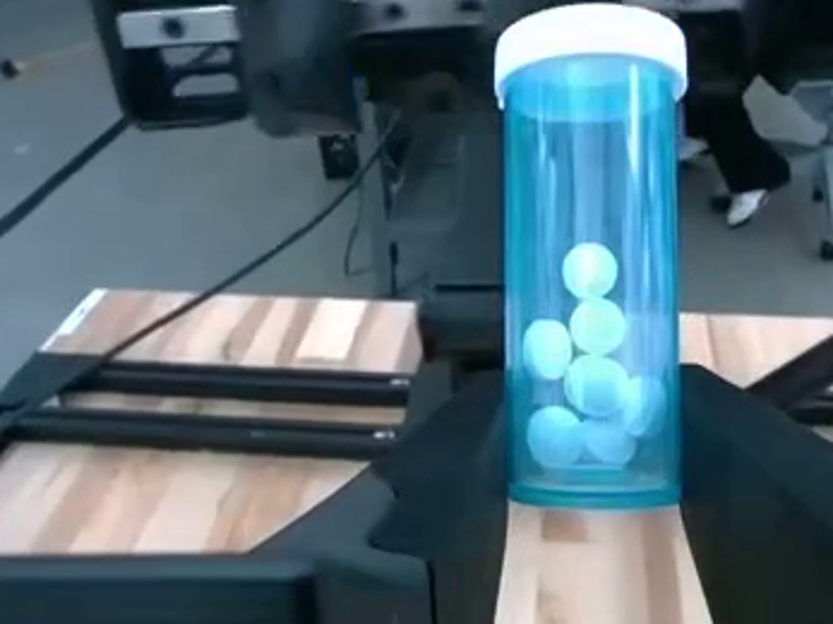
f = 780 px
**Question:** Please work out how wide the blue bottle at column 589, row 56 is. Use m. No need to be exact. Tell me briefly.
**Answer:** For the blue bottle at column 589, row 56, the width is 0.02 m.

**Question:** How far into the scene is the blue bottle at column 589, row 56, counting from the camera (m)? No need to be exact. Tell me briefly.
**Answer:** The blue bottle at column 589, row 56 appears at a camera distance of 0.10 m.

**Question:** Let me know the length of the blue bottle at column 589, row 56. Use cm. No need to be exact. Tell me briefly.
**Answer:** The estimated length of the blue bottle at column 589, row 56 is 6 cm.

